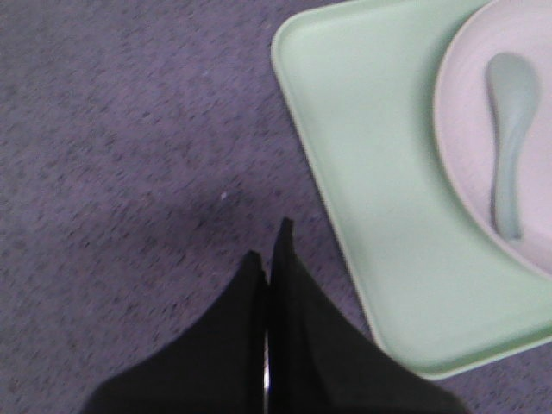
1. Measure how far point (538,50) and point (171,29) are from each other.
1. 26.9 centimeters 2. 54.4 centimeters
1.
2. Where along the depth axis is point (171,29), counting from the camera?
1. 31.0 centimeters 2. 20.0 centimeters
1.
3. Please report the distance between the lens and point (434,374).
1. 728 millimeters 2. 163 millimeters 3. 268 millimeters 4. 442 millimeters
3.
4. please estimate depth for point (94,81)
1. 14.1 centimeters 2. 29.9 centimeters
2.
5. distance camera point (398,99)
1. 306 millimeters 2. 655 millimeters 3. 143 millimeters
1.
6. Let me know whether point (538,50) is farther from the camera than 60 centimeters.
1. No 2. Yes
1.
